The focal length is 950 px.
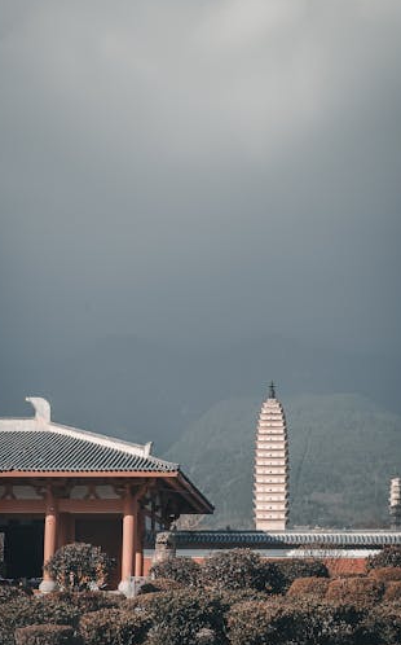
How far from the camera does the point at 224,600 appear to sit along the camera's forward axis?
16518mm

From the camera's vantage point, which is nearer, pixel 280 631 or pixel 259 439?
pixel 280 631

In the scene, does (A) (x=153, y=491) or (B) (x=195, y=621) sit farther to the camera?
(A) (x=153, y=491)

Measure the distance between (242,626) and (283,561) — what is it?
33.3ft

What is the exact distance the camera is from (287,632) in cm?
1497

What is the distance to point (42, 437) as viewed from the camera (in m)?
32.6

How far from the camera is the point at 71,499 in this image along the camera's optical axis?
95.3 ft

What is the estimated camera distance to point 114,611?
14868 millimetres

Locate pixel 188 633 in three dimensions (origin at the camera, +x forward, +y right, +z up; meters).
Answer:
(15.21, -0.20, -5.05)

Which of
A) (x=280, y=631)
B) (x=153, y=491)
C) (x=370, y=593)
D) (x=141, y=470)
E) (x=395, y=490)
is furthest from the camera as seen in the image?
(x=395, y=490)

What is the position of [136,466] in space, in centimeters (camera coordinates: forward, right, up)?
(2719, -184, -416)

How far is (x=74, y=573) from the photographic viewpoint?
2365 cm

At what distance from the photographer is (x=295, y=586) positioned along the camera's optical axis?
68.3 feet

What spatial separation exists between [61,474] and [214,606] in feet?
40.4

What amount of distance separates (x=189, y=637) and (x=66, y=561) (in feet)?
29.9

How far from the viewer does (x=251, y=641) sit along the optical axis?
1468cm

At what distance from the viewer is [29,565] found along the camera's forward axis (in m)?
31.0

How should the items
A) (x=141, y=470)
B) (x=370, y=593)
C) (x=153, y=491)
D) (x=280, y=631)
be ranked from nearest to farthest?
(x=280, y=631), (x=370, y=593), (x=141, y=470), (x=153, y=491)

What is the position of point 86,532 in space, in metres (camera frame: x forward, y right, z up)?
(30.34, -3.68, -6.77)

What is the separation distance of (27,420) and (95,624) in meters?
19.7

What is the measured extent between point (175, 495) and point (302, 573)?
11886mm

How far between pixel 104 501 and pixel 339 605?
47.4 feet

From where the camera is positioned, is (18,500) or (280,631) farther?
(18,500)
